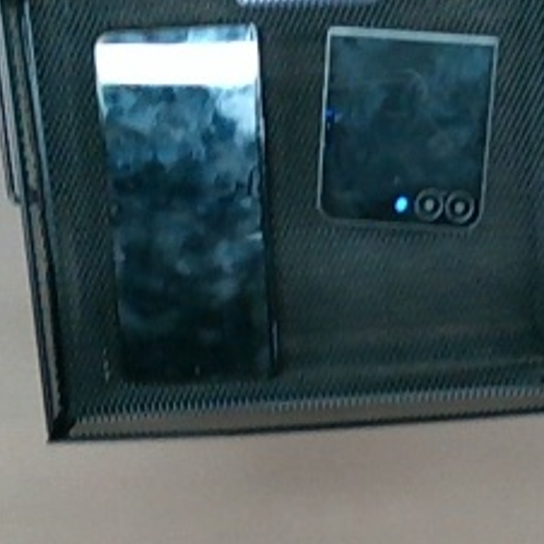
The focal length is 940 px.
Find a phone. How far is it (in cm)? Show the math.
Position in the image: (181, 109)
Edges: (175, 29), (198, 380)
Size in the image = √((198 - 175)² + (380 - 29)²) = 352 px
True size ≈ 15.8 cm
Distance = focal length · true size / size in the image = 940 · 15.8 / 352 = 42.2 cm
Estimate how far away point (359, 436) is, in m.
0.57
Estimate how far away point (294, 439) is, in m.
0.57
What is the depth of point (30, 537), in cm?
57.7
